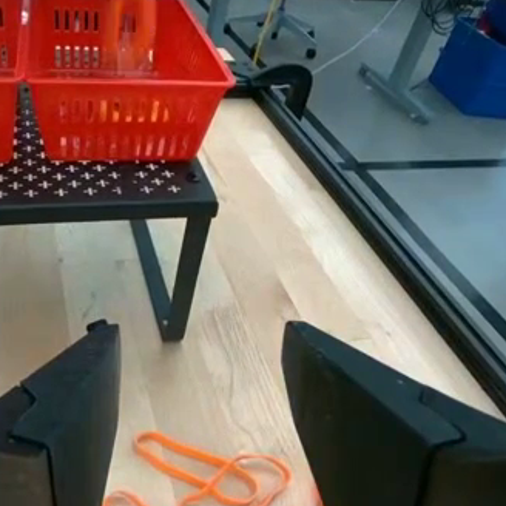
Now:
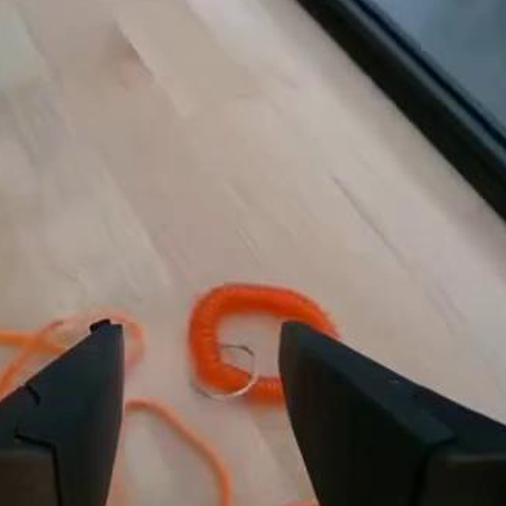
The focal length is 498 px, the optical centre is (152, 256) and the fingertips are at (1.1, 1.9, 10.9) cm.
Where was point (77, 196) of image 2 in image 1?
[253, 385]
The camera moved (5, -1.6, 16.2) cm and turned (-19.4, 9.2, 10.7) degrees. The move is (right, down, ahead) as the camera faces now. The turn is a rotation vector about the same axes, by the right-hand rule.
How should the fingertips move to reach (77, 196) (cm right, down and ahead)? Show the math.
Same point in image 1: (253, 385)
Lens distortion: small
Without the rotation = (253, 385) rotated by (19.4, -9.2, -10.7) degrees = (176, 201)
Disparity in x = 176 - 77 = 99 px
Pixels from centre = 176 - 152 = 24 px
Depth = (focal length · move right - pixels from centre · move ahead) / disparity = (498 · 5 - 24 · 16.2) / 99 = (2490 - 388.8) / 99 = 2101.2 / 99 = 21.2 cm
Right of the camera = (x - centre x) · depth / focal length = (77 - 152) · 21.2 / 498 = -3.2 cm
Down from the camera = (y - centre y) · depth / focal length = (196 - 256) · 21.2 / 498 = -2.6 cm
From the fingertips = (right, down, depth) - fingertips = (-3.2, -2.6, 21.2) - (1.1, 1.9, 10.9) = (-4.3, -4.5, 10.3) cm
Would the fingertips close on that exact spot? no
